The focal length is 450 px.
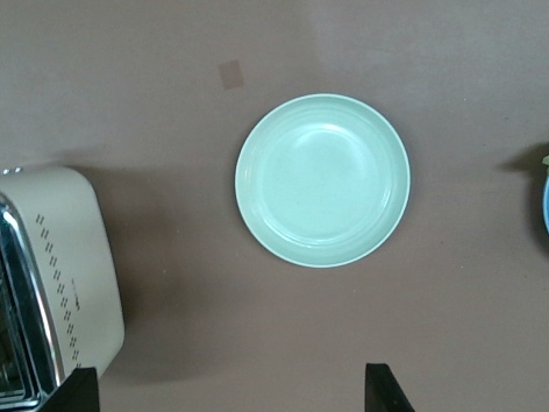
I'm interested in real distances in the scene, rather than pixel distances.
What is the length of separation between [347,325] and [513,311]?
21.0 cm

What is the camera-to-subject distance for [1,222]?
14.15 inches

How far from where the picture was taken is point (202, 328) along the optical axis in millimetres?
571

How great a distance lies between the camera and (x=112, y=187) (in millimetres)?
539

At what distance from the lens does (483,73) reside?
522 mm

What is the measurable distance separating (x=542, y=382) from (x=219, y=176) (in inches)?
19.38

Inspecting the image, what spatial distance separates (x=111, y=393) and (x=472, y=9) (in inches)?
25.45

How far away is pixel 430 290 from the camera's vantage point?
0.56 metres

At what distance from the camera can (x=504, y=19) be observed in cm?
51.3

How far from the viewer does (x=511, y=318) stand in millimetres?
573

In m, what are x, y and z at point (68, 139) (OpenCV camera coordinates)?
(-0.246, -0.080, 0.528)

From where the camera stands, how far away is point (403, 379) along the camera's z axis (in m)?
0.58

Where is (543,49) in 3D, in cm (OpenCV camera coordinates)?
(30.8, -17.9, 51.9)

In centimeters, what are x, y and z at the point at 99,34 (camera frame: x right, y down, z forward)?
(-20.1, -19.7, 50.9)

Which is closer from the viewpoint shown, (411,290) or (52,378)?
(52,378)

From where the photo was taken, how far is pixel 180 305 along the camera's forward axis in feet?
1.85

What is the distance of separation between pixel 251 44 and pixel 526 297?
1.497 ft

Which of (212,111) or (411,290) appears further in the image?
(411,290)

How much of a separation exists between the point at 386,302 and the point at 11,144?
19.55 inches

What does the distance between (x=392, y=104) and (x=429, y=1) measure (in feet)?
0.39

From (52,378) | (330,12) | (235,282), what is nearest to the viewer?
(52,378)

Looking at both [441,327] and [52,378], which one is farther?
[441,327]

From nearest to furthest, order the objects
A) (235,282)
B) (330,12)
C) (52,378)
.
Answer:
(52,378) < (330,12) < (235,282)
